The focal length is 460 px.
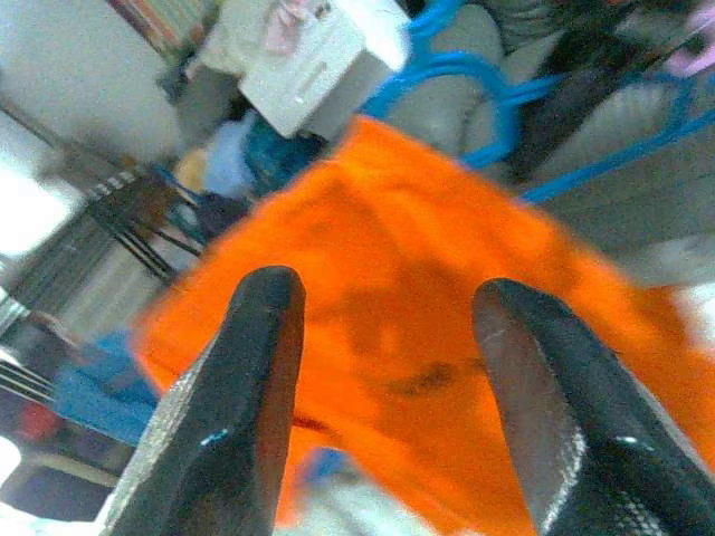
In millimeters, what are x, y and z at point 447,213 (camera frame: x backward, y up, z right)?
(-274, 34, 54)

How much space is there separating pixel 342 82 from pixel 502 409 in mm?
1129

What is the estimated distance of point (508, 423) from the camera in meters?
0.08

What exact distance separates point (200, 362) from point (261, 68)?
3.991 ft

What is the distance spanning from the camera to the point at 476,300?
107 mm

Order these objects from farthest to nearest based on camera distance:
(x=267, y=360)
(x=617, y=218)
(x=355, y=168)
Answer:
1. (x=617, y=218)
2. (x=355, y=168)
3. (x=267, y=360)

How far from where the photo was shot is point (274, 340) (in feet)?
0.23

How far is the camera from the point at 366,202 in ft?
0.87

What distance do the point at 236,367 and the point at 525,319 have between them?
48 mm

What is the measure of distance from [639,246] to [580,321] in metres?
1.04

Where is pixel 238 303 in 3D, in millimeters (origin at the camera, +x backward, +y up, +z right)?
(-79, -6, -21)

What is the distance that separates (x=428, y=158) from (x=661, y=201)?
0.81m

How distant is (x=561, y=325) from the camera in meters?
0.07

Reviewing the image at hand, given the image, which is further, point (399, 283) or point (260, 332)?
point (399, 283)

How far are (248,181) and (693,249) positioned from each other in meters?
1.05

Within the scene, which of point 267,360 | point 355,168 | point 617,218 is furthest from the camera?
point 617,218

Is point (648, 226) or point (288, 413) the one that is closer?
point (288, 413)

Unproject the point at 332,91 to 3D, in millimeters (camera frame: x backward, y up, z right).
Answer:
(-1113, 447, -67)

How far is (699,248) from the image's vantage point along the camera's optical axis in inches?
36.48

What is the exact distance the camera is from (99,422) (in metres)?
0.86

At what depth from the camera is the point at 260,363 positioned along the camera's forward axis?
0.212ft

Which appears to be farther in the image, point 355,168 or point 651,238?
point 651,238

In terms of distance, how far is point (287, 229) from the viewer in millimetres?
279
